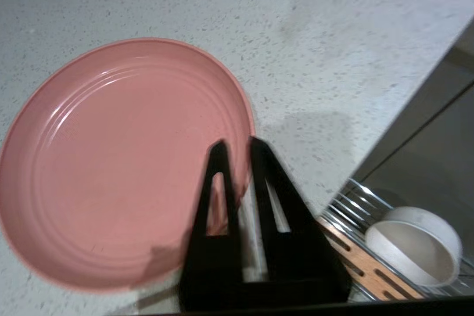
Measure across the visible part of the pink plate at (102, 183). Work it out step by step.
Physical span ≈ 19.1 cm
Edges: (29, 266), (214, 58)
Span in the image = √((214 − 29)² + (266 − 58)²) = 278 px
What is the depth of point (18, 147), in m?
0.226
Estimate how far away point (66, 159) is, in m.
0.232
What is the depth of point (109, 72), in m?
0.251
